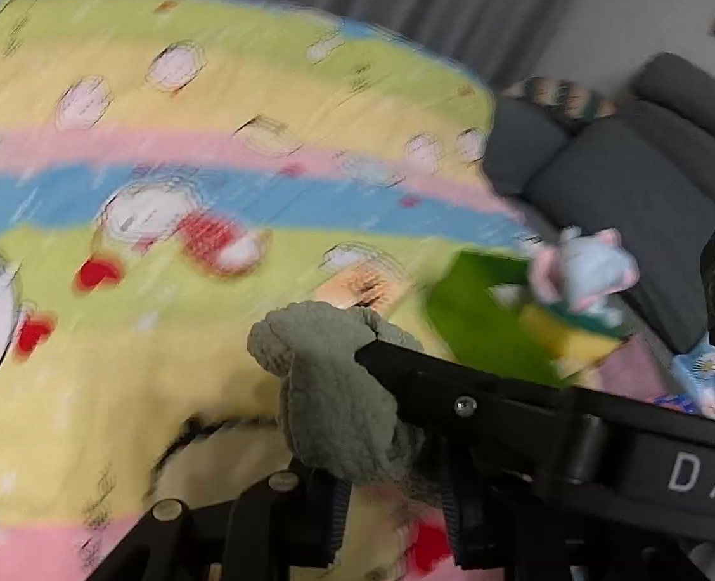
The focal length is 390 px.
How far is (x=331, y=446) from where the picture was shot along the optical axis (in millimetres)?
88

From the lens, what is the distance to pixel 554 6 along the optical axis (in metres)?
1.05

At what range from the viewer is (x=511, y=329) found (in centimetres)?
24.7

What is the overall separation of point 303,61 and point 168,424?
0.55 metres

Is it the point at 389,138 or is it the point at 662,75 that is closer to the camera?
the point at 389,138

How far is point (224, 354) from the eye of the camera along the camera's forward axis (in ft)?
0.78

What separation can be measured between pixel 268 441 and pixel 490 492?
0.538ft

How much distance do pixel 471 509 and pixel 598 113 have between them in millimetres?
1223

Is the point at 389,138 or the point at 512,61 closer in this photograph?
the point at 389,138

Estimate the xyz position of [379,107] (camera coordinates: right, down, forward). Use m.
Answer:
(0.031, -0.313, 0.614)

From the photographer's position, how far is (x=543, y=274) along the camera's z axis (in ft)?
1.09

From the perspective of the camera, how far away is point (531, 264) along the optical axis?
0.34 metres

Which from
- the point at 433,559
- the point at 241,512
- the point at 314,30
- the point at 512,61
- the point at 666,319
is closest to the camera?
the point at 241,512

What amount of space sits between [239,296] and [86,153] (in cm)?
28.9

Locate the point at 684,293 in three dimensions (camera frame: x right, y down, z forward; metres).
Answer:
(0.654, -0.004, 0.582)

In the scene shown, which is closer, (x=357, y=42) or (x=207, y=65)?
(x=207, y=65)

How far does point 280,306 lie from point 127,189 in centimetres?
21.0

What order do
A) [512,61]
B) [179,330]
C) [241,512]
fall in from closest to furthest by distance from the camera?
[241,512], [179,330], [512,61]

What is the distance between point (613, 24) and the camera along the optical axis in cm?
95.2

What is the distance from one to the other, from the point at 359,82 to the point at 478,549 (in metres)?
0.67

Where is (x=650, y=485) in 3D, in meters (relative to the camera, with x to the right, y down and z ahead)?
(0.037, 0.025, 0.034)

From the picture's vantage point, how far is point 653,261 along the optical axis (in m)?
0.64

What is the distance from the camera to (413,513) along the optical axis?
18.4 cm
